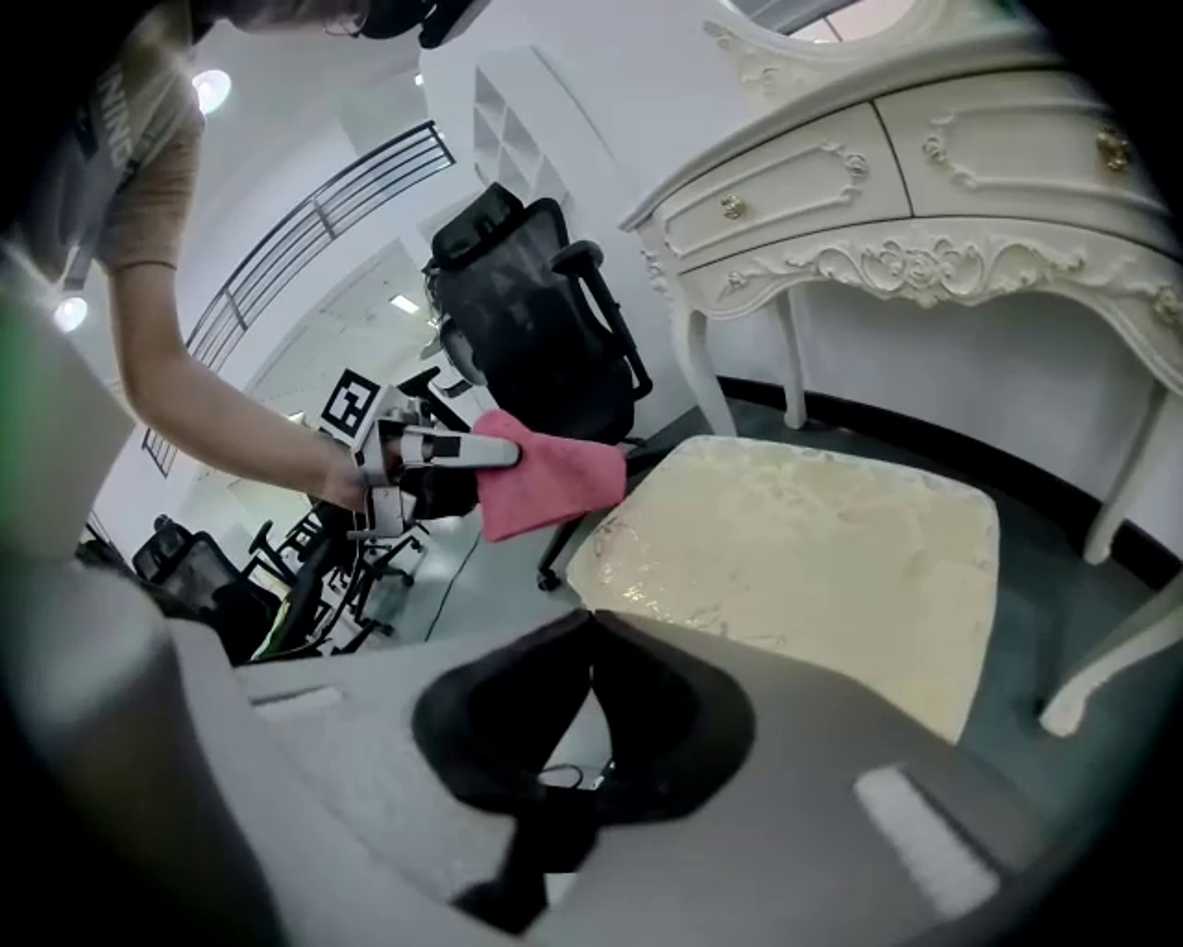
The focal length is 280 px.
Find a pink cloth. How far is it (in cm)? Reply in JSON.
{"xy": [564, 478], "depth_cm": 27.2}
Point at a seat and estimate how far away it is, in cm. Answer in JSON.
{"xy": [507, 278], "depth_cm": 81.5}
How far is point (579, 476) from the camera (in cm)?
27.6
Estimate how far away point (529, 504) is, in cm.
26.1
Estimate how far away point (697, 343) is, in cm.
56.2
